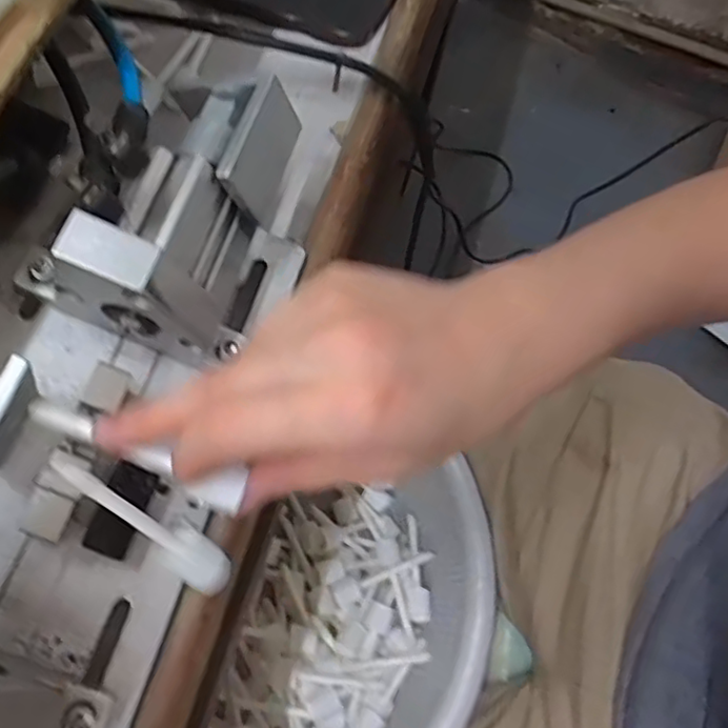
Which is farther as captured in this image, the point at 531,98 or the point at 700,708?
the point at 531,98

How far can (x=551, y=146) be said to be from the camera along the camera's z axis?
4.230 ft

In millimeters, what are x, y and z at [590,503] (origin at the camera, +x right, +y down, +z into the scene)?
(138, 84, 446)

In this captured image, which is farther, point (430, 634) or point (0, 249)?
point (430, 634)

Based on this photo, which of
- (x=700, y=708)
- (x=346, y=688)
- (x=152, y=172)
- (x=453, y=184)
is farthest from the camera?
(x=453, y=184)

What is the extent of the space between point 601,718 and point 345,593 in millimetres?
192

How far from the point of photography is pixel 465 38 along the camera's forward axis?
1292 mm

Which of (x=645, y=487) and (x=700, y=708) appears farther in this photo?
(x=645, y=487)

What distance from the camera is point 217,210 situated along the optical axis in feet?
0.912

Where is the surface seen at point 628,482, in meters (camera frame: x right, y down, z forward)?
(0.160, 0.071, 0.445)

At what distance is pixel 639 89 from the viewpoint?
1.419 m

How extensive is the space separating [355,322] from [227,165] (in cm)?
10.6

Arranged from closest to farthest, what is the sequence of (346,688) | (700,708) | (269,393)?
(269,393) < (700,708) < (346,688)

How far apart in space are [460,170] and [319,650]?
97.8 cm

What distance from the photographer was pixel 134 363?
29.6 cm

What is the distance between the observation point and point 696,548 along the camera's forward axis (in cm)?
39.9

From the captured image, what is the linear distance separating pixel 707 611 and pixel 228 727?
0.345 metres

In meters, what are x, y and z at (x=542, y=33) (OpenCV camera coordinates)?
(0.385, -0.736, 1.461)

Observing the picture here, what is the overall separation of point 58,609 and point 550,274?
0.765 ft

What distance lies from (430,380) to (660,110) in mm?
1427

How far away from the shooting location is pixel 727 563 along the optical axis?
38.1cm

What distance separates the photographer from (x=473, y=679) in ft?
1.478

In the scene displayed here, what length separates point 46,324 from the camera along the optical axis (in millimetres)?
283
